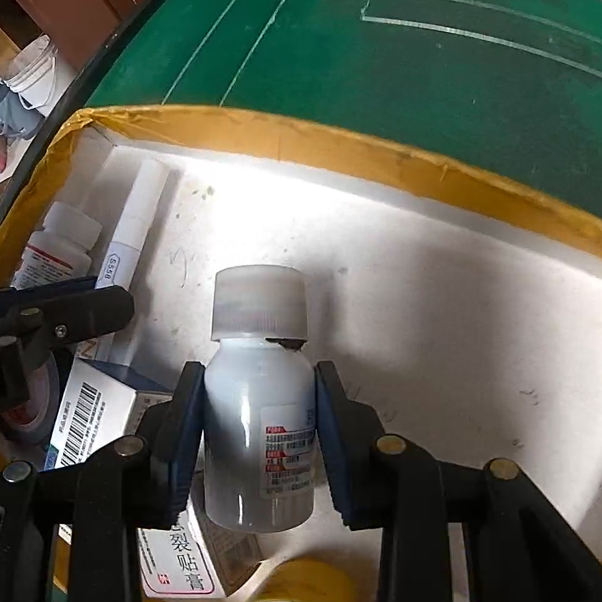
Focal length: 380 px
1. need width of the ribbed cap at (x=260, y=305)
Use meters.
0.027 meters.
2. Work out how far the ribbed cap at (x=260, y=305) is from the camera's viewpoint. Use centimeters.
10.5 centimeters.
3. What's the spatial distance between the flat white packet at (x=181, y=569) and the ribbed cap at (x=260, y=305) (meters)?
0.090 meters.
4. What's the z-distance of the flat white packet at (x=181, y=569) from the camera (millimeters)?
93 millimeters.
